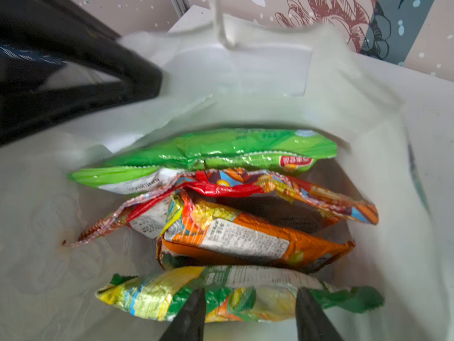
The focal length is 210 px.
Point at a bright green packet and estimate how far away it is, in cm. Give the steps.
Pixel: (286, 151)
Opposite edges: (71, 173), (333, 142)
Apparent size = √((333 - 71)² + (173 - 142)²) = 264 px
True size ≈ 17.0 cm
Distance from the camera = focal length · true size / apparent size = 210 · 17.0 / 264 = 13.5 cm
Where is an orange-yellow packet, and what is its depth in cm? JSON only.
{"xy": [209, 233], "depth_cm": 14.1}
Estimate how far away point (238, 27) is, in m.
0.087
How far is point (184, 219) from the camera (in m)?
0.143
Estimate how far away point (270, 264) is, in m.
0.151
